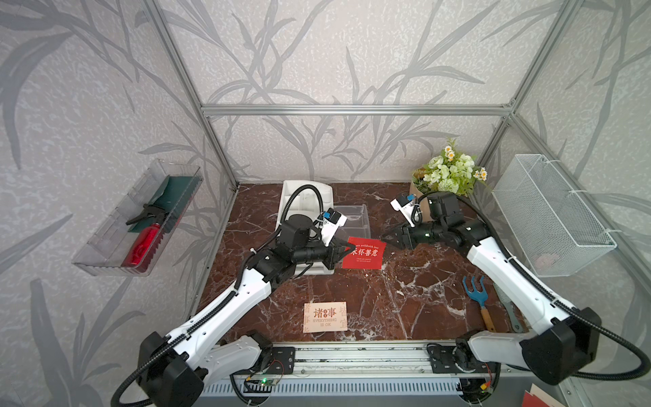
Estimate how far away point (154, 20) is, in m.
0.724
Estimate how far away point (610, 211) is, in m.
0.638
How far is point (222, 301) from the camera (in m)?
0.460
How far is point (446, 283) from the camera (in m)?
0.908
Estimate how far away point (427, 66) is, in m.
0.864
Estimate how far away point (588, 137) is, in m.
0.694
